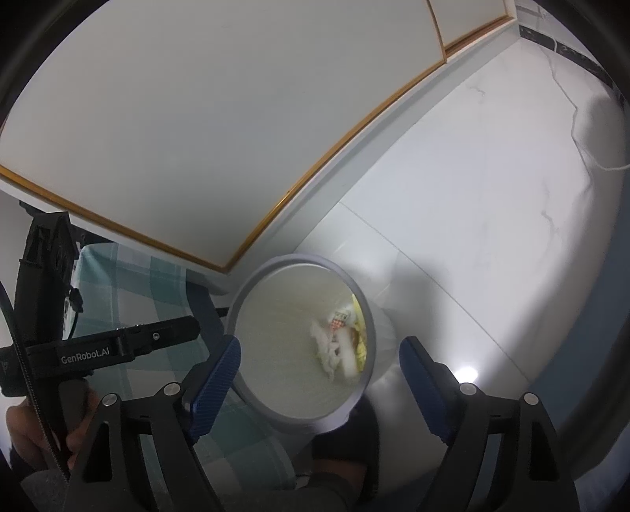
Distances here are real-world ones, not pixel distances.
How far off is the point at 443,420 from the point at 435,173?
0.532 metres

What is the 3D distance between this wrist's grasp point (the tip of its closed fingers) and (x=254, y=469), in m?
0.231

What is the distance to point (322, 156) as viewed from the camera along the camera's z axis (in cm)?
44.6

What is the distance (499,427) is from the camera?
0.175 ft

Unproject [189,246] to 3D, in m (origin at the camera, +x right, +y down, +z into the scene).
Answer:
(-0.245, -0.050, 0.401)

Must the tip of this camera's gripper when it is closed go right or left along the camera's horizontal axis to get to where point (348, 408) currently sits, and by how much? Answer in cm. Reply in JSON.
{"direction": "right", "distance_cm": 2.5}

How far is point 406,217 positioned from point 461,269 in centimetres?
16.0

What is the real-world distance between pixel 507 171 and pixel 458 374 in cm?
43.8

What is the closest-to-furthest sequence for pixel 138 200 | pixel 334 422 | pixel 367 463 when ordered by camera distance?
pixel 334 422, pixel 138 200, pixel 367 463

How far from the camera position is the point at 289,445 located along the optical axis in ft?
0.963

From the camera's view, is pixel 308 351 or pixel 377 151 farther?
pixel 377 151

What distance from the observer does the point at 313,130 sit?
391mm

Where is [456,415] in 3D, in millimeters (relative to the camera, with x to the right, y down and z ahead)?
(45, 47, 61)

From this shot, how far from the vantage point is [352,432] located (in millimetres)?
358

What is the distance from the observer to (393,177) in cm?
51.3

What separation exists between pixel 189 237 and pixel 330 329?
0.314 meters

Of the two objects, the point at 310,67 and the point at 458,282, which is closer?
the point at 310,67

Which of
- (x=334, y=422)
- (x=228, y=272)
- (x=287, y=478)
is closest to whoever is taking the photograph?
(x=334, y=422)

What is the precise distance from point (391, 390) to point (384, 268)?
239 millimetres

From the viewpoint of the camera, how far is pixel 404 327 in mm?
426

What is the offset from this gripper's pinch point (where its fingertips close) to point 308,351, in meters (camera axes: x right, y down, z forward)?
(-0.026, 0.111, 0.317)

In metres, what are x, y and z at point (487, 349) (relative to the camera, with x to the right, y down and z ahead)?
(0.292, 0.132, 0.338)

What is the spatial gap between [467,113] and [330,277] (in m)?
0.584

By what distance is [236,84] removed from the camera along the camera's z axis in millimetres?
254

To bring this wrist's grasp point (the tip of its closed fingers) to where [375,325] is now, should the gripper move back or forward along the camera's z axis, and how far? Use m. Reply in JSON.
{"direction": "forward", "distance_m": 0.099}

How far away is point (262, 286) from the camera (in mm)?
313

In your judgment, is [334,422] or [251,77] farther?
[251,77]
